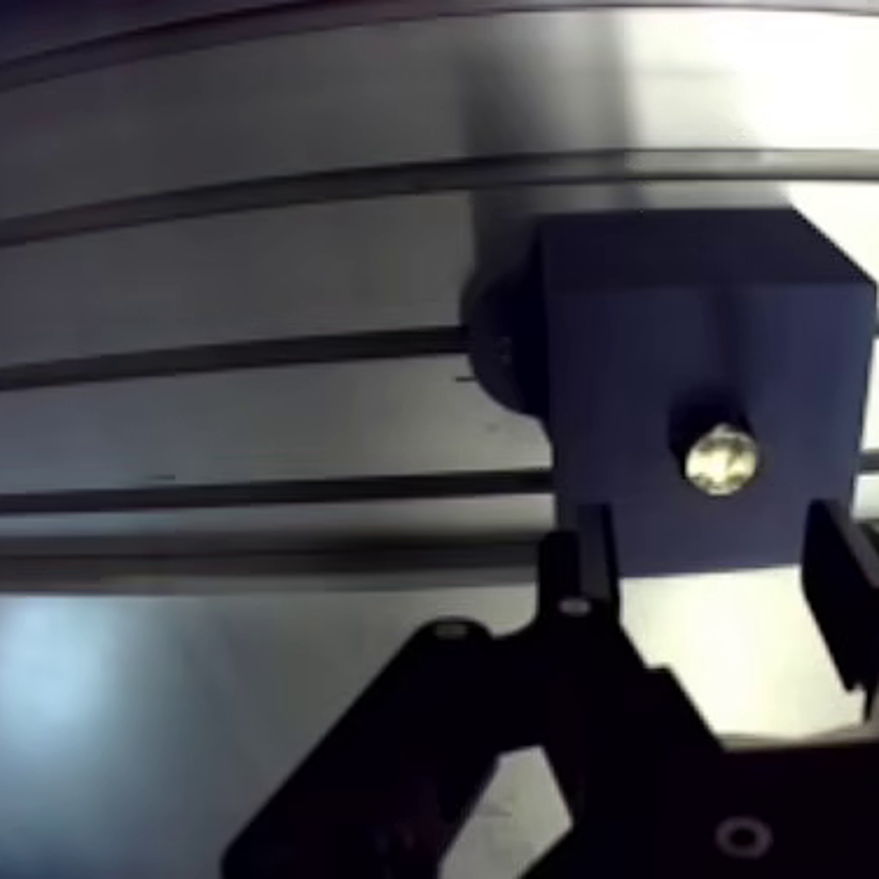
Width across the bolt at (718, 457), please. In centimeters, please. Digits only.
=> 1.6
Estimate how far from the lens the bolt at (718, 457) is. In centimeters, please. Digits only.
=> 19.7
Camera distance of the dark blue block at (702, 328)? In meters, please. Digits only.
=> 0.191
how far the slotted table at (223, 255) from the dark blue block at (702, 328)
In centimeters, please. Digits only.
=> 14.5
